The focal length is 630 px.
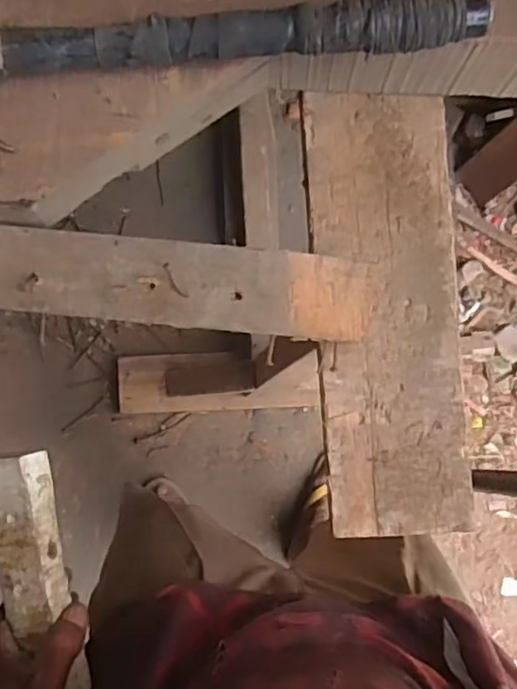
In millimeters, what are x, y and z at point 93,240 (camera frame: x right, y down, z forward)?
(-112, -70, 430)

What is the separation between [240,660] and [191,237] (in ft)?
3.169

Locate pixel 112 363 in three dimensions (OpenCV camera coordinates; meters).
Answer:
(-0.287, 0.038, 1.231)

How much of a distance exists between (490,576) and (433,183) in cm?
105.0

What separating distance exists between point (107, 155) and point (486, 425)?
107.5 centimetres

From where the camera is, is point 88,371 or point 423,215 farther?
point 88,371

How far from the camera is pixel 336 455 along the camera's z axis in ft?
1.522

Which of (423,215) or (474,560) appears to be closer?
(423,215)

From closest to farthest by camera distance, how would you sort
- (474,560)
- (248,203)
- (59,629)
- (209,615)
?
(59,629) < (209,615) < (248,203) < (474,560)

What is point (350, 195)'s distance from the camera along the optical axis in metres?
0.479

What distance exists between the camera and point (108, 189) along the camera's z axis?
1.247 metres

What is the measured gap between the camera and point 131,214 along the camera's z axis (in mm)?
1258

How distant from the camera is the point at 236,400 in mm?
1230

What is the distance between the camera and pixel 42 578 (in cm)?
45.6

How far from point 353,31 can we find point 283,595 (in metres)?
0.444

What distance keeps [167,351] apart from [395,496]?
31.37 inches

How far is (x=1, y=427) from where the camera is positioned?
121.8 cm

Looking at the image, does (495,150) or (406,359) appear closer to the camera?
(406,359)

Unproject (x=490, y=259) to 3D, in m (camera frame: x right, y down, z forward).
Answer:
(0.469, -0.170, 1.313)

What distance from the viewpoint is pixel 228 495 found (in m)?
1.240

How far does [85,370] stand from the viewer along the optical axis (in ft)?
4.008

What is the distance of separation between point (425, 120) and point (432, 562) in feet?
1.448

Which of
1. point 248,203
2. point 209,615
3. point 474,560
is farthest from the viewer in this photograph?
point 474,560
